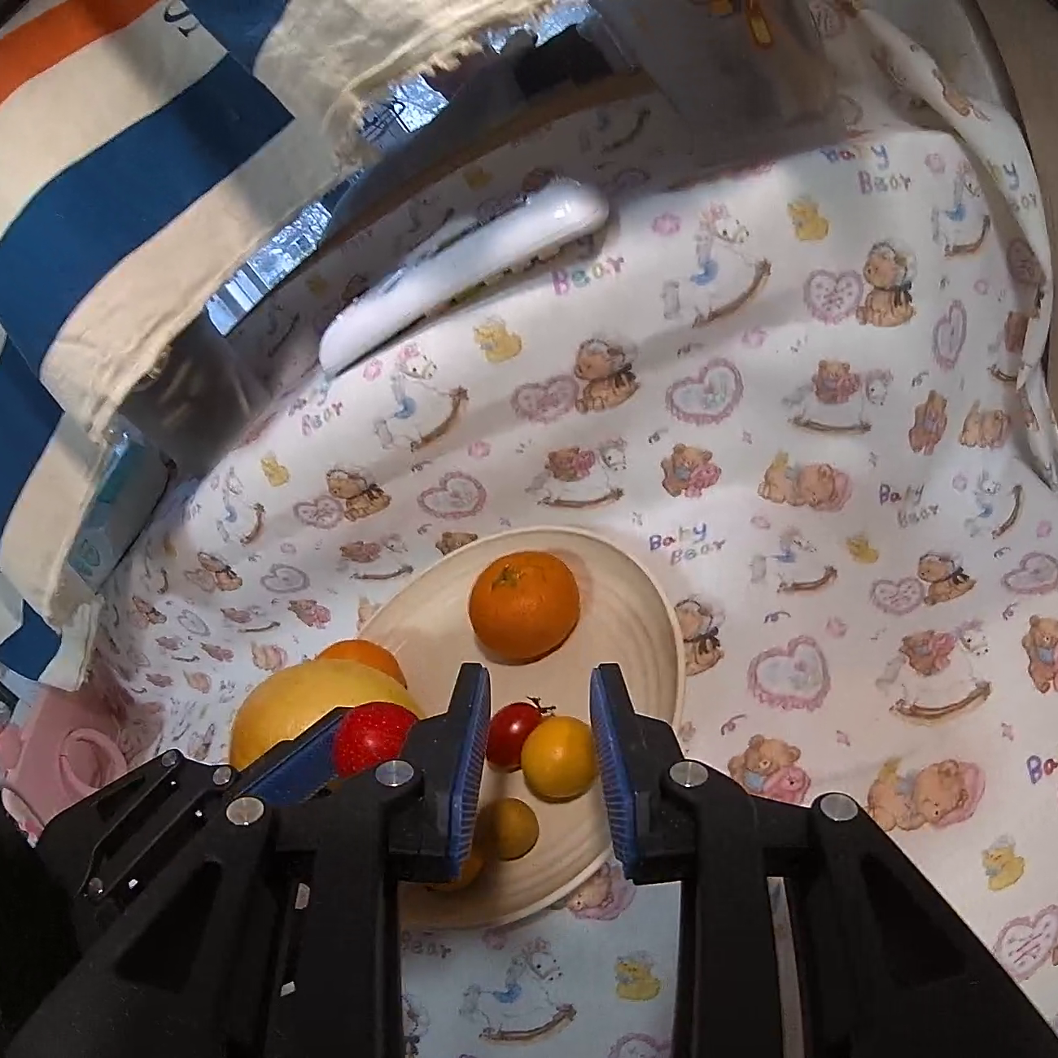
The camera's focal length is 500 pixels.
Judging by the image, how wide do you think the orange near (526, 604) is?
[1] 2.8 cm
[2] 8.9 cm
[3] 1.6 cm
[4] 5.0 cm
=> [4]
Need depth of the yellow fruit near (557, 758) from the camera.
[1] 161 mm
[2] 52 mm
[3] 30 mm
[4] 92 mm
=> [1]
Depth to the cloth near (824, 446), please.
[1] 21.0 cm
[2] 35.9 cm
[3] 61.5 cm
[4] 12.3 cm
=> [1]
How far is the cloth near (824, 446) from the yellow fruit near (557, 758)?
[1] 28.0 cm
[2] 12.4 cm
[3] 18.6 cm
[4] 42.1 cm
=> [3]
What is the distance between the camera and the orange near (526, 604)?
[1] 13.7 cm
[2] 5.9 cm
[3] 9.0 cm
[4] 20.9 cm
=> [4]
